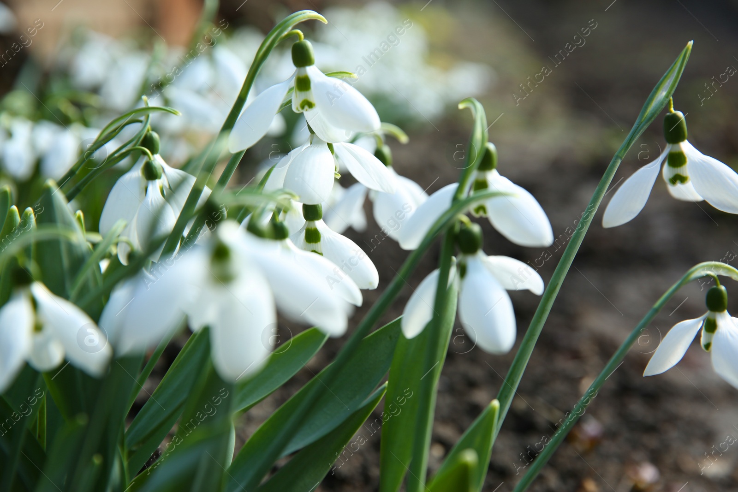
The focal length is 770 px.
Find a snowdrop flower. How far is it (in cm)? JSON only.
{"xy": [496, 209], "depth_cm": 15.7}
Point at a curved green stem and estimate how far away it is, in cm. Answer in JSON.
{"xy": [581, 230], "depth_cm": 18.8}
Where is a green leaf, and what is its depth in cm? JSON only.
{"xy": [167, 400], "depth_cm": 19.8}
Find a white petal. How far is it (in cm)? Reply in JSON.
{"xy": [243, 326], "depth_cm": 12.9}
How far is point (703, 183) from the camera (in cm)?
18.0
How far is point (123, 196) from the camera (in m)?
0.191
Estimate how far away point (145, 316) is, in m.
0.130
